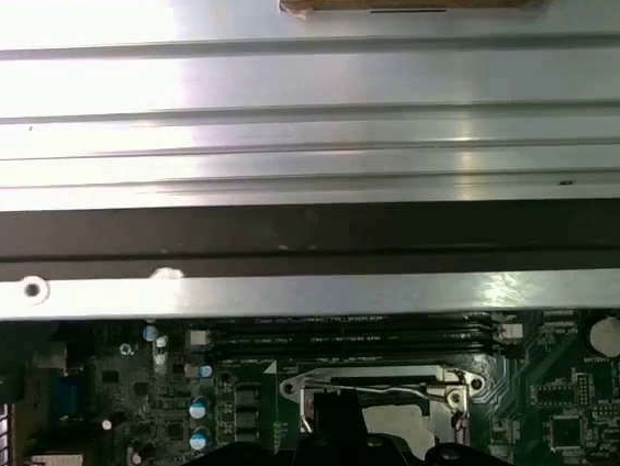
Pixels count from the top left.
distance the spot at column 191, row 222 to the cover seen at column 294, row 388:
16.6 centimeters.
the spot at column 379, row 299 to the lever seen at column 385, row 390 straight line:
15.9 centimeters.
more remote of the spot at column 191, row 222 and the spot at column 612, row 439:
The spot at column 612, row 439.
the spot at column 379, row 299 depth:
7.2 centimeters.
